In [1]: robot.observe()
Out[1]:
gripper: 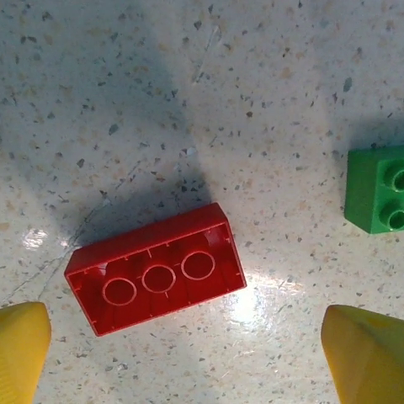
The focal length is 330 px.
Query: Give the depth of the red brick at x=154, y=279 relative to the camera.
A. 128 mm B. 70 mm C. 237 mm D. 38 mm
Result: A
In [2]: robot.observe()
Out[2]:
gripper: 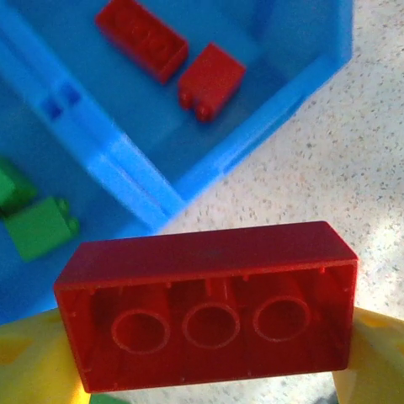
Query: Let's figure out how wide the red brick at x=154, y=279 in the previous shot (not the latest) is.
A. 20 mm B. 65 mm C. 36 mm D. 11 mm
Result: C
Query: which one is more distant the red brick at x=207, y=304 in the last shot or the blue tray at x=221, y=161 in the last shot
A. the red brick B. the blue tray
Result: B
